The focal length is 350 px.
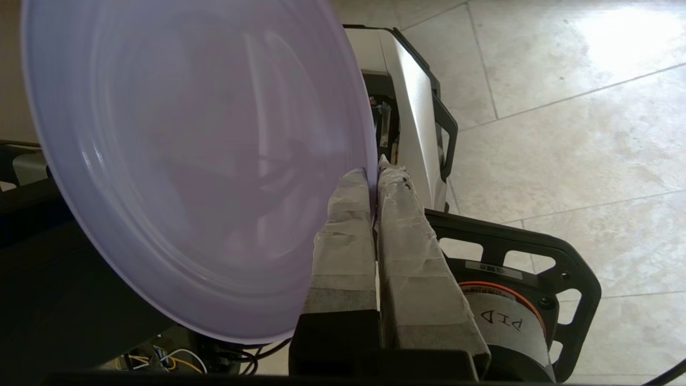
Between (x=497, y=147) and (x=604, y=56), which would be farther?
(x=497, y=147)

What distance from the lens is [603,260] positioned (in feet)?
3.487

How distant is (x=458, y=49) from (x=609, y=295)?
0.910m

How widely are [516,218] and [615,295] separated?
407mm

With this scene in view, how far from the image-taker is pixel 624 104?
879 millimetres

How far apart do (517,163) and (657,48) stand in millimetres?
405

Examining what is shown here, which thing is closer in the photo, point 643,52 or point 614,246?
point 643,52

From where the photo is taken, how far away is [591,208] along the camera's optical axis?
39.81 inches

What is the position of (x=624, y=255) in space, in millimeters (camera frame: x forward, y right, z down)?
(1036, 849, 181)

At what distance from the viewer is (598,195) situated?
3.253 ft

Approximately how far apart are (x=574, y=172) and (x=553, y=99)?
0.736 feet

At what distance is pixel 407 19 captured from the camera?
3.146ft

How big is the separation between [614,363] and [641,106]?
911mm

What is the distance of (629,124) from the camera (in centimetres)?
89.3

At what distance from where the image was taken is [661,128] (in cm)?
87.5

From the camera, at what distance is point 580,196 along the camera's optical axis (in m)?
1.008

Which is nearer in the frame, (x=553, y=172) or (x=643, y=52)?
(x=643, y=52)

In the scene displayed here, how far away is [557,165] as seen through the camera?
0.992 meters

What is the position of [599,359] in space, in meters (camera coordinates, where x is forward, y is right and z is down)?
(1.221, 0.910, 0.588)

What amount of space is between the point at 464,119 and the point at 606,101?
0.353 metres

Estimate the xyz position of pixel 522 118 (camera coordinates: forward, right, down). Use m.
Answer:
(0.971, 0.503, -0.219)
